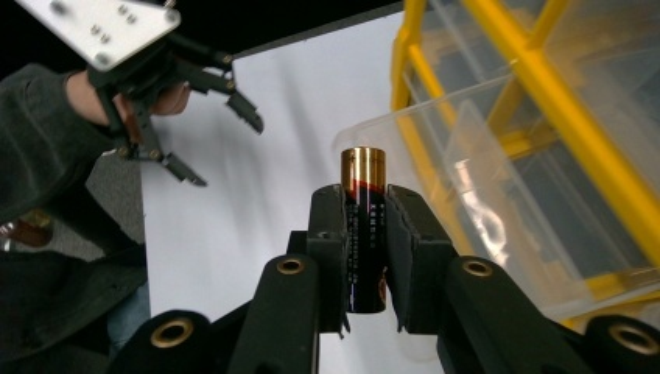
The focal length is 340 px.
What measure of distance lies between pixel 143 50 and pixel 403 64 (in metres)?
0.22

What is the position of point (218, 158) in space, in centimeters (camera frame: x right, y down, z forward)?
(-13.7, -3.5, 41.6)

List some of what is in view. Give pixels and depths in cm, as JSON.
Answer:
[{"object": "battery", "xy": [363, 226], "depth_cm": 9.2}]

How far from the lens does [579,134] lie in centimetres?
15.0

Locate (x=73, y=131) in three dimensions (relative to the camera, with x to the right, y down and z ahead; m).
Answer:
(-0.242, -0.052, 0.318)

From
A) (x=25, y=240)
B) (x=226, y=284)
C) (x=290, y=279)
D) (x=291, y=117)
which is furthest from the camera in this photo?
(x=25, y=240)

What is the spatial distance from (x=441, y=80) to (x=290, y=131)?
0.20 meters

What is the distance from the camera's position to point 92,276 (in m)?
0.46

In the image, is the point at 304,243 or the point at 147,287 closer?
the point at 304,243

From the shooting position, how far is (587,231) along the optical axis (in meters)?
0.22

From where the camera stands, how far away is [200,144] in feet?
1.40

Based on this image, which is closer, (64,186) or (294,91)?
(64,186)

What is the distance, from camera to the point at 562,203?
23.3cm

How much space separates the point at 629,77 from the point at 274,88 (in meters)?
0.39

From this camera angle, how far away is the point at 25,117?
0.31 m

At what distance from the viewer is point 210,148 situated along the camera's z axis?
42.3cm

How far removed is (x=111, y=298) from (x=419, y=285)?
0.47 meters

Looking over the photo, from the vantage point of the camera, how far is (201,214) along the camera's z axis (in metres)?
0.39
